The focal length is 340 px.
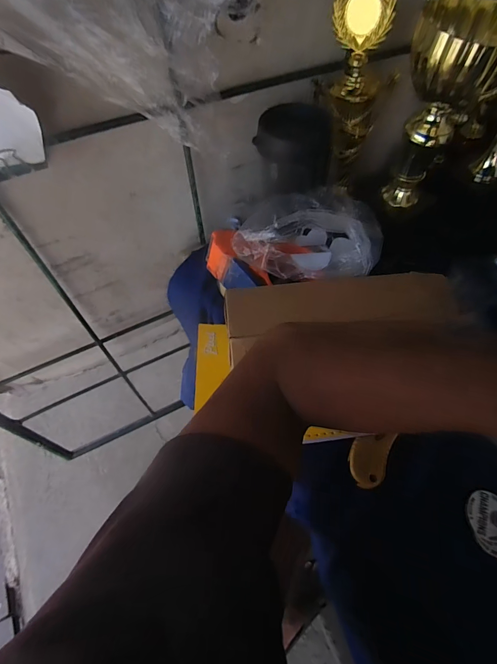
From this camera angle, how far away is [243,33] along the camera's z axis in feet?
1.206

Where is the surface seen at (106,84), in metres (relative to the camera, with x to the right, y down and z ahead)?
(-0.114, -0.198, 0.285)

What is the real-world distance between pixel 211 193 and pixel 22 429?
21.93 inches

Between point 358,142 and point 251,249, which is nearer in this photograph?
point 251,249

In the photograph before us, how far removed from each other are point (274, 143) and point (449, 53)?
0.169 meters

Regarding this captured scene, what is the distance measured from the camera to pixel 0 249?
0.411 meters

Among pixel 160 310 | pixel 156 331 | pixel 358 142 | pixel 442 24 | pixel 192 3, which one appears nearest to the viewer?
pixel 192 3

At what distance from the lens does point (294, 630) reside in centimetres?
69.2

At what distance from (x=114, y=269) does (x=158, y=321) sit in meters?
0.160

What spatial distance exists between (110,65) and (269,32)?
7.82 inches

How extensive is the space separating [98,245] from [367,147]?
17.86 inches

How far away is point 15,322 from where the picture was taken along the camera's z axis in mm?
498

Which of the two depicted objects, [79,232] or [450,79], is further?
[79,232]

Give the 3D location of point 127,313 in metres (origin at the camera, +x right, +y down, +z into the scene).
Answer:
(-0.208, -0.031, 0.586)

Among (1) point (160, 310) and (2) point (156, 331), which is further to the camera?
(2) point (156, 331)

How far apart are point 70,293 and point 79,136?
0.217 metres

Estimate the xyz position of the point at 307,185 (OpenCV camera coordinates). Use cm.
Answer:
(6.8, -16.5, 39.1)

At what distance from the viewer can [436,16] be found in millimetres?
329

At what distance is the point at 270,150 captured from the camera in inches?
15.32

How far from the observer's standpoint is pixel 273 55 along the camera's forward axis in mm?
396

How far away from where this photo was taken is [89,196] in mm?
417

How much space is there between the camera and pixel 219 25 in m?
0.351

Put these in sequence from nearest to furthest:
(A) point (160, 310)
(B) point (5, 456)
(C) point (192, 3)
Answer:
(C) point (192, 3) → (A) point (160, 310) → (B) point (5, 456)
